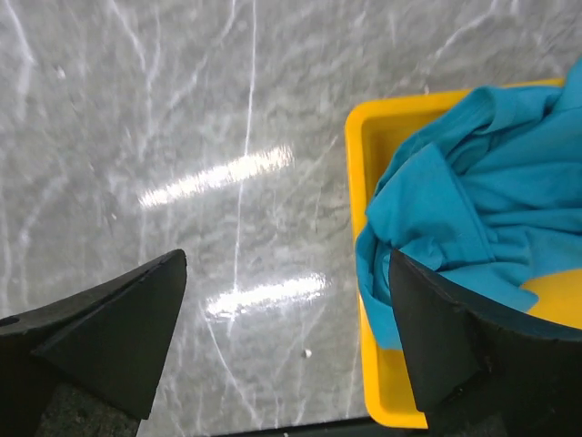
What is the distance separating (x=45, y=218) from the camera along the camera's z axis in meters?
0.392

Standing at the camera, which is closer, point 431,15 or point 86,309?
point 86,309

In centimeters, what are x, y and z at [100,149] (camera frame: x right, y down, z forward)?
(-20.6, -7.0, 36.9)

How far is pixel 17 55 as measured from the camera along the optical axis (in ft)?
1.231

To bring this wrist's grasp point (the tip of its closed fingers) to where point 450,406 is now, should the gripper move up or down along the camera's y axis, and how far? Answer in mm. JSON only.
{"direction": "down", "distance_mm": 30}

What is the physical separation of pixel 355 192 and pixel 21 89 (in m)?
0.378

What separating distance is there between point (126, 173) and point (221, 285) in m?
0.151

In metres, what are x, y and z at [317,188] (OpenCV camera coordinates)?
(0.018, -0.025, 0.329)

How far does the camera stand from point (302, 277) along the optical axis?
341mm

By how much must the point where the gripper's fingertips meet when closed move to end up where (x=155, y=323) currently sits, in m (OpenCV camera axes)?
(-0.043, 0.018, -0.028)

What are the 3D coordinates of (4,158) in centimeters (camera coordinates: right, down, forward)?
(-32.8, -6.4, 39.4)

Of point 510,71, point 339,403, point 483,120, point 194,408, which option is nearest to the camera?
point 483,120

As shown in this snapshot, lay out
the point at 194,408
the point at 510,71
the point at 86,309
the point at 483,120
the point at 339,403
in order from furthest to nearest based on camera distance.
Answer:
1. the point at 194,408
2. the point at 339,403
3. the point at 510,71
4. the point at 483,120
5. the point at 86,309

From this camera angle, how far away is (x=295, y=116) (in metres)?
0.325

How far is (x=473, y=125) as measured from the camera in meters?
0.233

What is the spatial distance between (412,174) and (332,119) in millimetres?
108

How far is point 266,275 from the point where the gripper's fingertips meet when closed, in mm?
204

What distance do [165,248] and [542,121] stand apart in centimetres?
34.1

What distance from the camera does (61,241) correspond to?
1.284ft

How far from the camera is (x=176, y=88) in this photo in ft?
1.131

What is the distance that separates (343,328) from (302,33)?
10.72 inches

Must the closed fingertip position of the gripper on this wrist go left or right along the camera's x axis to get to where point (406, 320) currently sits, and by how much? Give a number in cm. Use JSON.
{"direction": "right", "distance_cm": 4.3}

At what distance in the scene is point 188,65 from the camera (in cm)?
34.0

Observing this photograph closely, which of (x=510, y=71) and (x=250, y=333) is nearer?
(x=510, y=71)

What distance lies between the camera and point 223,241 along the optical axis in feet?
1.159

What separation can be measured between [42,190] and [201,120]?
20.4cm

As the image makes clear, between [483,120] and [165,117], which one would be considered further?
[165,117]
